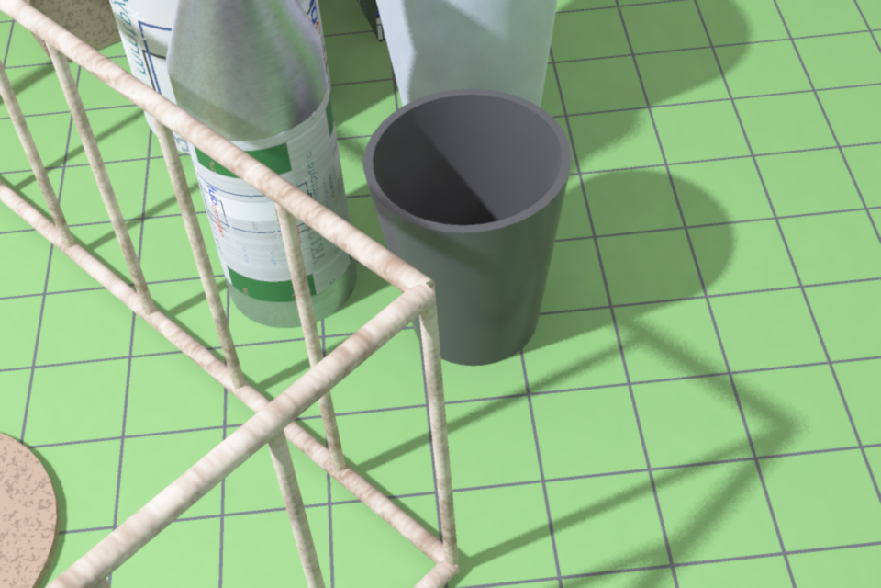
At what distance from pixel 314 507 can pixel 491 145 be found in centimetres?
13.8

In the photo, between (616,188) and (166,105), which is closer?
(166,105)

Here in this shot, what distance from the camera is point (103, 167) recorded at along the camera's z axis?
0.407 metres

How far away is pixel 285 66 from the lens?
38.1cm

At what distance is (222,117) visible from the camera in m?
0.386

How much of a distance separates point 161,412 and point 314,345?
0.343 ft

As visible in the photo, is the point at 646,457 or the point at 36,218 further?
the point at 36,218

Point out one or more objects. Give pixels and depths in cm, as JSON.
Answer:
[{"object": "cup", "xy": [473, 183], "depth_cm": 44.6}]

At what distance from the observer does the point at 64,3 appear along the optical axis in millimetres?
553

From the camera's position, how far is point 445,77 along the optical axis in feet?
1.535

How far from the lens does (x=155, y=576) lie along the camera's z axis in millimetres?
399

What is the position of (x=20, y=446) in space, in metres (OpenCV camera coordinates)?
(-0.145, 0.053, 0.430)

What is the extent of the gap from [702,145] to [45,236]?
26.9 centimetres

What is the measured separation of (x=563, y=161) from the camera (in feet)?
1.305

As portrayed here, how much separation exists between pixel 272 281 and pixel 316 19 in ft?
0.407

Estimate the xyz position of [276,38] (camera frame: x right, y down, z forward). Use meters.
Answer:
(-0.050, -0.077, 0.376)

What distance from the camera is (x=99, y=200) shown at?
1.684 feet

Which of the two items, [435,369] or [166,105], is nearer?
[435,369]
